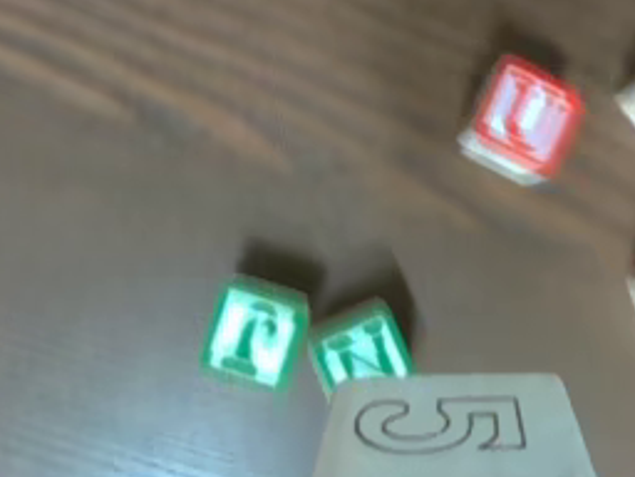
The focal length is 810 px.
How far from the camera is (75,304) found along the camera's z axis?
302 mm

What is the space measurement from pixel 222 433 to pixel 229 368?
42mm

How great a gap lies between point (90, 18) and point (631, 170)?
206mm

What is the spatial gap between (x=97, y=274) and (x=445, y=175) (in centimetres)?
13.1

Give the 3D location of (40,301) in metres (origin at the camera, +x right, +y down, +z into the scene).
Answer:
(-0.097, 0.023, 0.302)

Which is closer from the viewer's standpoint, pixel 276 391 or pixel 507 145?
pixel 507 145

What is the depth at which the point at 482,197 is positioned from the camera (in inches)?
11.83

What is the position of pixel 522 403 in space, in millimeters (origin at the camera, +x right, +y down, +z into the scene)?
(24, 20, 93)

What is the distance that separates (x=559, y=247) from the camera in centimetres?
30.0

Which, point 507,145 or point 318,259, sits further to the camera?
point 318,259

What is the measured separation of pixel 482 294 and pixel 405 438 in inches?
8.60

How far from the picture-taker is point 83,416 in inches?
11.86

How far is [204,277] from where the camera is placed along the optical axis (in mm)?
301

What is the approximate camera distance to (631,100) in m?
0.288

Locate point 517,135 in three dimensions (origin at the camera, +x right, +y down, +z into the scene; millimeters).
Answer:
(68, -35, 270)

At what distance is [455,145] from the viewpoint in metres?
0.301

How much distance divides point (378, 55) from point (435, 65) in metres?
0.021

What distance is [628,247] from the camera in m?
0.299

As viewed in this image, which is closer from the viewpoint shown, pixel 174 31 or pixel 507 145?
pixel 507 145

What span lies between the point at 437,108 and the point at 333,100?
0.127 feet

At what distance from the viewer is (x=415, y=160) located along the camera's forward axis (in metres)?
0.301
